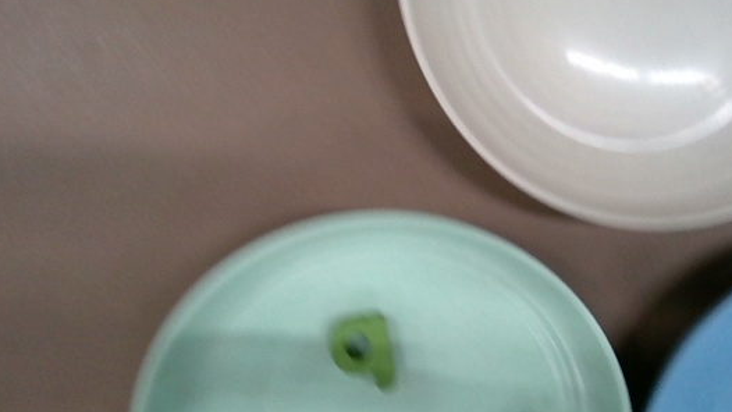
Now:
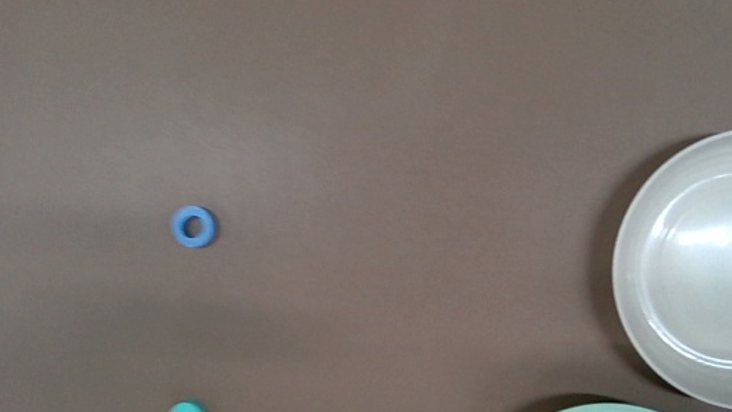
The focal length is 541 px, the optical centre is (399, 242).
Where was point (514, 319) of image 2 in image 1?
[223, 61]
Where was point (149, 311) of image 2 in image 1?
out of view
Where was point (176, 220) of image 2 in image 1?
out of view
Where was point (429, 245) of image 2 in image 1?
out of view
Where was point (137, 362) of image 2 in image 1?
out of view
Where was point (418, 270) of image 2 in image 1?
out of view
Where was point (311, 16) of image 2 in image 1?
out of view
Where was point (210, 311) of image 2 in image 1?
out of view
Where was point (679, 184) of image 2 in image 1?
out of view
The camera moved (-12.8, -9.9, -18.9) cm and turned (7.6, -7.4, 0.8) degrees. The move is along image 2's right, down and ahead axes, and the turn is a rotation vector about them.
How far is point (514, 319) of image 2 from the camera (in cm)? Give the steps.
In image 1: (223, 61)
Lens distortion: small
With the camera's turn undone = (223, 61) rotated by (-7.6, 7.4, -0.8) degrees = (300, 144)
Disparity in x = 300 - 514 = -214 px
Pixels from centre = 300 - 399 = -99 px
Depth = (focal length * move right - pixels from centre * move ahead) / disparity = (541 * (-12.8) - (-99) * (-18.9)) / (-214) = (-6924.8 - 1871.1) / (-214) = -8795.9 / (-214) = 41.1 cm
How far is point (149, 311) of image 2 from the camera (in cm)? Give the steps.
In image 1: out of view, so can't triangulate
Depth: about 43.6 cm
